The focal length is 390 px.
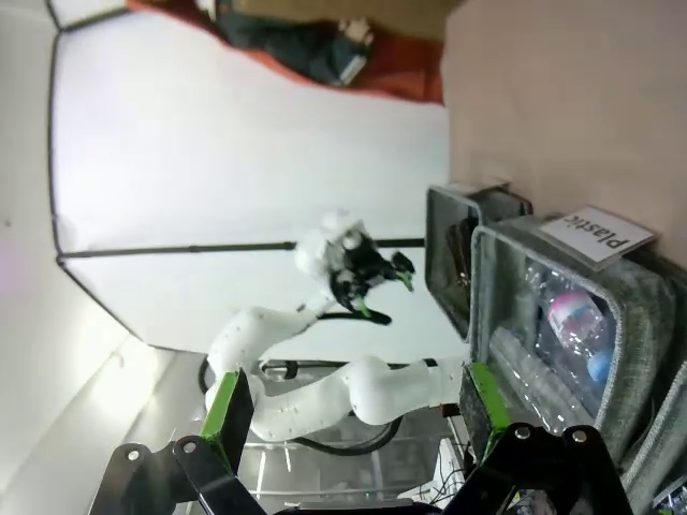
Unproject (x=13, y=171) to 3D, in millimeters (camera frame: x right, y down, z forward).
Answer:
(-1467, -414, 1256)

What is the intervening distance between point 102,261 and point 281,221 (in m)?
0.776

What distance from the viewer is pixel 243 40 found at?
0.964 m

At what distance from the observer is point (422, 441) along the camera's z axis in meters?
3.612

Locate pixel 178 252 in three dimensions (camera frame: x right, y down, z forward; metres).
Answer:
(-0.615, -0.044, 1.371)

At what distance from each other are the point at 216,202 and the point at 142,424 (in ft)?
6.489

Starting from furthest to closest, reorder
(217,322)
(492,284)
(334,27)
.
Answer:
(217,322) → (334,27) → (492,284)

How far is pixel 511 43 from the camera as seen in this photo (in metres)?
0.493

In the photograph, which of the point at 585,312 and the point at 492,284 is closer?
the point at 585,312

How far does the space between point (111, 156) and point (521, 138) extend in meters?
1.341

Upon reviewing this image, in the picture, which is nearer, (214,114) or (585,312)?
(585,312)

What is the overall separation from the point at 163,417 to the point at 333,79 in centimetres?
271.9

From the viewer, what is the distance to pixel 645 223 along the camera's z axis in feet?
0.931

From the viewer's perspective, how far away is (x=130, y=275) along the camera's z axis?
145.5 cm

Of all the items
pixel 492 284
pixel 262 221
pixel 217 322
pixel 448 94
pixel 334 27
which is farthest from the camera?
pixel 217 322

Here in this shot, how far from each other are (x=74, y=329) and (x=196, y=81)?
151.8 cm

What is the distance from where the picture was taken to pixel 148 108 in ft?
3.853

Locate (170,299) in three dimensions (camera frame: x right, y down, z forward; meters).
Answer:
(-0.752, 0.153, 1.579)

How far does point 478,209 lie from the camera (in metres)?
0.523

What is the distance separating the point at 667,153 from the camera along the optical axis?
243mm

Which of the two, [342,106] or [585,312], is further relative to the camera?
[342,106]

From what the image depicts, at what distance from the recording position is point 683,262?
23.6 cm

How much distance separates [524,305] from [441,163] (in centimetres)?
87.2
